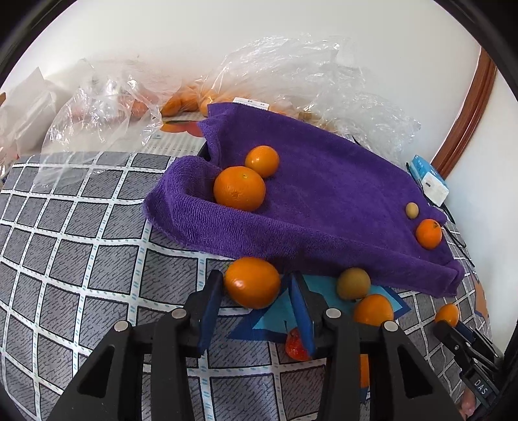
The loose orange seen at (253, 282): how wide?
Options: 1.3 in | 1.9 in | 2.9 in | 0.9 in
1.3 in
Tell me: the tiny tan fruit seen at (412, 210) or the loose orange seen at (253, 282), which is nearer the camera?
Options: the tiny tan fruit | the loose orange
the loose orange
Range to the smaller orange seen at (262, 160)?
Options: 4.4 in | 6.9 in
6.9 in
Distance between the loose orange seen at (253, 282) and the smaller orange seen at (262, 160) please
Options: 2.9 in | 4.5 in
4.5 in
